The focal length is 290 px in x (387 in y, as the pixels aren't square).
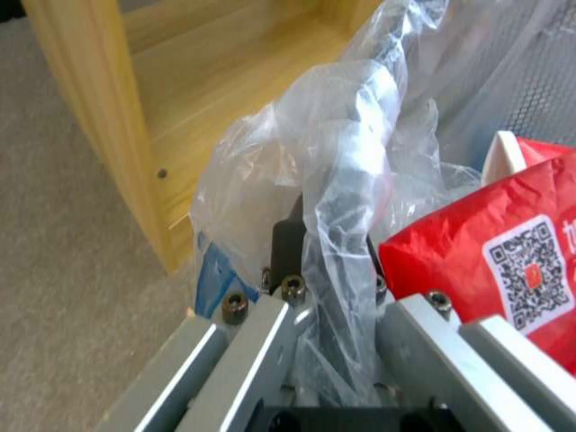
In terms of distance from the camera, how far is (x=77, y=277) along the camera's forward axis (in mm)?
477

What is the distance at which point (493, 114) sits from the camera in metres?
0.20

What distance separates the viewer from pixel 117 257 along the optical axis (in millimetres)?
508

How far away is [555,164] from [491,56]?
7.0 centimetres

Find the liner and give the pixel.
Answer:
[342,168]

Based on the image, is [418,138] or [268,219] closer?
[268,219]

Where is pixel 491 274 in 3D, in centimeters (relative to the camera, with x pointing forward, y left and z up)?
(13.6, -9.6, -2.0)

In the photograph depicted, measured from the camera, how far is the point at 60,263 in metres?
0.48

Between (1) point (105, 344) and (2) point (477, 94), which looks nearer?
(2) point (477, 94)

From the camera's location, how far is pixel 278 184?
134 millimetres

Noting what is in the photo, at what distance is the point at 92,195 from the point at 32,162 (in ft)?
0.45

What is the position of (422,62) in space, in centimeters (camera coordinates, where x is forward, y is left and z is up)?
(18.2, -8.5, 7.4)

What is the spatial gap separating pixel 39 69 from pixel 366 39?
851 mm

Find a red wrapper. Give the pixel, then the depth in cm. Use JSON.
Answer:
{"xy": [510, 258], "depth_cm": 13.8}

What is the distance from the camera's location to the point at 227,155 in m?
0.15

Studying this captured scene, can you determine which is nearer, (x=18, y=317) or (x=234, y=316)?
(x=234, y=316)

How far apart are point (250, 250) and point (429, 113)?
0.15 m

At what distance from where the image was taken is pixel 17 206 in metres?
0.52

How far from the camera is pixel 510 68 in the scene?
187 mm
